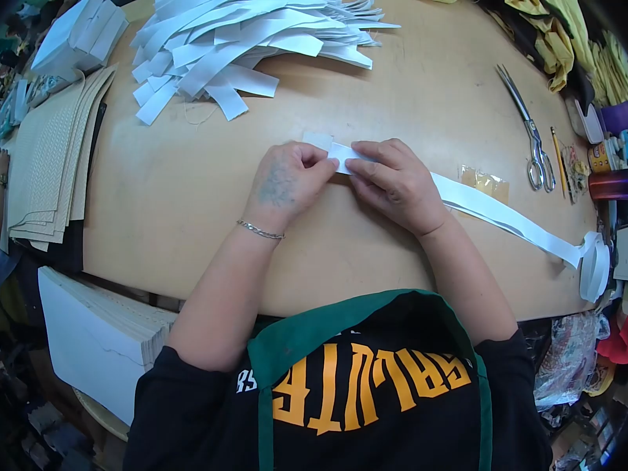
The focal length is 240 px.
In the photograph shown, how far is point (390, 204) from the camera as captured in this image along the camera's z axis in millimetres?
237

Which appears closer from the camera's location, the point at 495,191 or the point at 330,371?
the point at 330,371

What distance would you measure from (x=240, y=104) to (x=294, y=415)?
0.325 metres

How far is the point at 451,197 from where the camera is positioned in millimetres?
278

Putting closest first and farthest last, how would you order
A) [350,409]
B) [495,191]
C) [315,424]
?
[315,424], [350,409], [495,191]

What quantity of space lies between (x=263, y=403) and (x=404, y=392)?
0.114 metres

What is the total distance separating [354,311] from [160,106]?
36.4cm

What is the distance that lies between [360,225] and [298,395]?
0.198m

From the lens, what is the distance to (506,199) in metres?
0.282

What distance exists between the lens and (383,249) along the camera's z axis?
0.928ft

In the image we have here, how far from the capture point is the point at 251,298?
220 millimetres

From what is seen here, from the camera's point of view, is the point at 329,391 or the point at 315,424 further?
the point at 329,391

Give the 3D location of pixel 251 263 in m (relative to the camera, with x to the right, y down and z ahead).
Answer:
(-0.053, 0.023, 0.202)

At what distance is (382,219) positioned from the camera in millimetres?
282

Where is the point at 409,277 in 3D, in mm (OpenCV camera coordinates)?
(118, 51, 281)

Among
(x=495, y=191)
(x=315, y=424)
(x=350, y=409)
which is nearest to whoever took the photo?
(x=315, y=424)

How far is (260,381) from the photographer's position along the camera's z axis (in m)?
0.157

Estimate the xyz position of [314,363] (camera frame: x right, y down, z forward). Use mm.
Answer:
(1, 104, 178)

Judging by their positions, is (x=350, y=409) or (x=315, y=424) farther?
(x=350, y=409)

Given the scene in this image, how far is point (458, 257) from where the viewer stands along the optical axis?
0.224m

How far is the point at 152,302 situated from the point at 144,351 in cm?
13.3

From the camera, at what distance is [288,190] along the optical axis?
199 mm

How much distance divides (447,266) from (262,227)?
194mm
